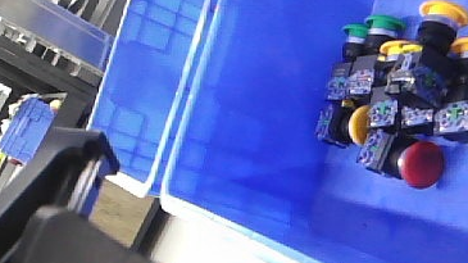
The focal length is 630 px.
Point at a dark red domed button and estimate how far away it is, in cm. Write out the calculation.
Location: (421, 161)
Opposite edges: (421, 141), (421, 187)
Size in the image = 187 - 141 = 46 px
True size ≈ 3.7 cm
Distance from the camera = focal length * true size / size in the image = 630 * 3.7 / 46 = 50.7 cm
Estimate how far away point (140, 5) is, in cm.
104.0
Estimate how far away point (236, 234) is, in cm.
43.1
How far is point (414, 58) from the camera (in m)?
0.485
